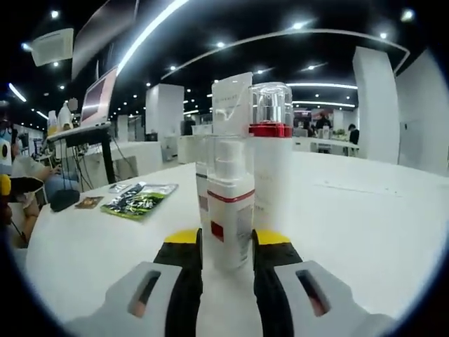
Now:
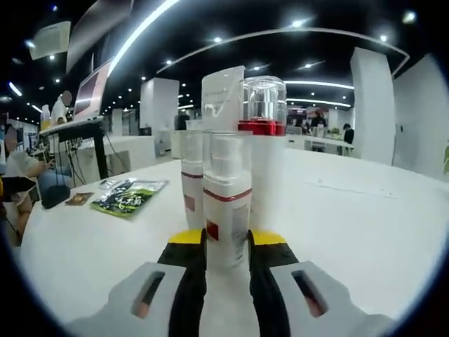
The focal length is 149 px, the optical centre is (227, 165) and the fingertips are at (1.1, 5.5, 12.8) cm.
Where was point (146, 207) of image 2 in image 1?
[157, 209]
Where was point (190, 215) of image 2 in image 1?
[205, 216]
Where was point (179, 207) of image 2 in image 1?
[193, 209]
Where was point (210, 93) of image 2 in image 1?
[220, 99]
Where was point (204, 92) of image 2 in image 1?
[214, 98]
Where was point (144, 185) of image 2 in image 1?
[154, 189]
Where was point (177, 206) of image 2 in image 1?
[189, 208]
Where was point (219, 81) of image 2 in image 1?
[229, 87]
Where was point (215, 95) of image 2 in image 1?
[226, 101]
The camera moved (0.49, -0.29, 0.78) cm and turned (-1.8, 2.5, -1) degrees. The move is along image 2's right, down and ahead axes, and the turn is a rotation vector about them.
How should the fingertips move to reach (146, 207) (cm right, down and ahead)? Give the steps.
Match in image 1: (157, 209)
Lens distortion: too large to triangulate
Depth ≈ 21.7 cm
Right of the camera ≈ -13.7 cm
Down from the camera ≈ 7.1 cm
From the fingertips = (right, down, depth) - fingertips = (-13.7, 7.1, 21.7) - (1.1, 5.5, 12.8) = (-14.8, 1.6, 8.9) cm
Between the fingers? no
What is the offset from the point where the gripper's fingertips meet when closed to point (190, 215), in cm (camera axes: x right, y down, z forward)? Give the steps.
Match in image 1: (205, 216)
Lens distortion: small
With the camera's turn undone = (205, 216) rotated by (1.8, -2.5, 1) degrees = (198, 211)
Disparity in x = 198 - 190 = 8 px, too small to triangulate
Depth ≈ 13.9 cm
Right of the camera ≈ -3.7 cm
Down from the camera ≈ 5.0 cm
From the fingertips = (right, down, depth) - fingertips = (-3.7, 5.0, 13.9) - (1.1, 5.5, 12.8) = (-4.8, -0.5, 1.1) cm
Between the fingers? maybe
